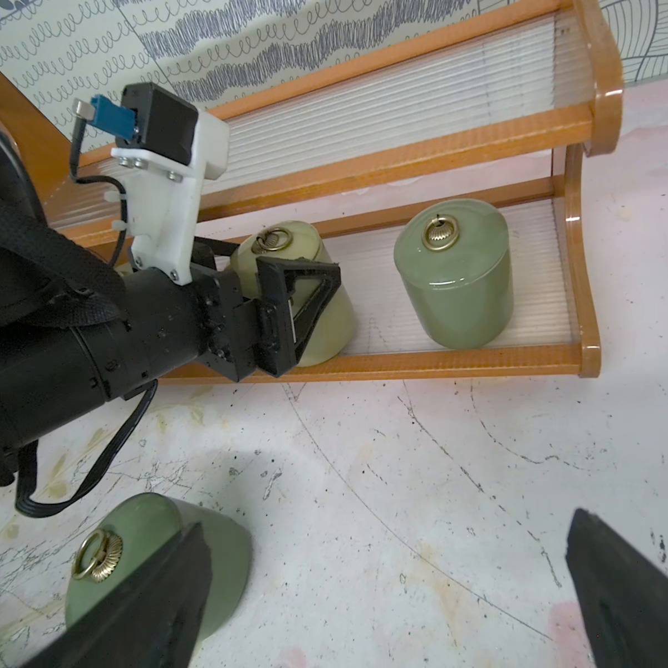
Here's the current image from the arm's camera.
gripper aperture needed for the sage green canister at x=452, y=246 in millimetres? 68 mm
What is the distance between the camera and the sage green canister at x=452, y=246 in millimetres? 227 mm
